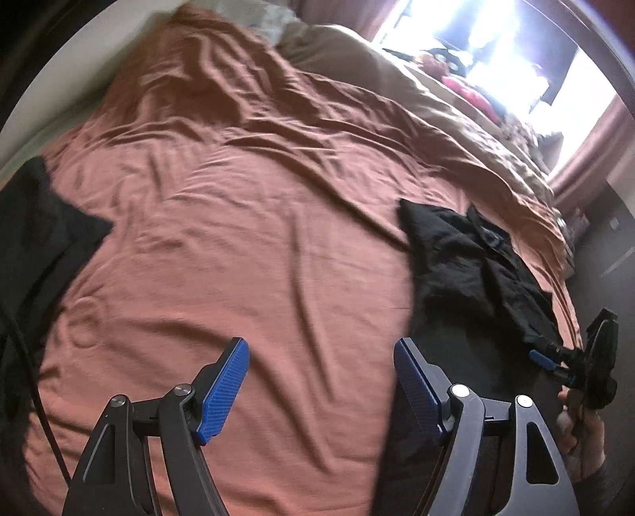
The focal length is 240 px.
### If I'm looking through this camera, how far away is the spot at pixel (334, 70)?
I'd estimate 567 millimetres.

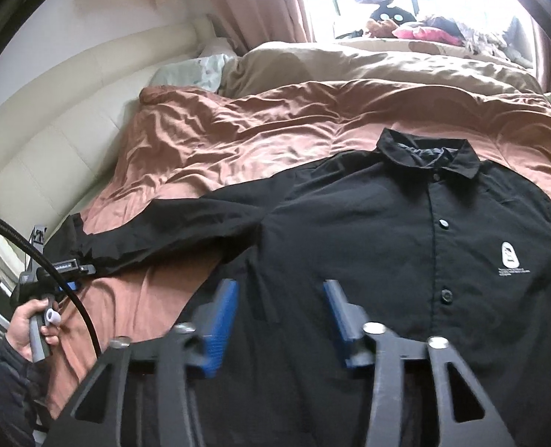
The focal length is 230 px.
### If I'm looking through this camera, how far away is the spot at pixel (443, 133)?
I'd estimate 380 millimetres.

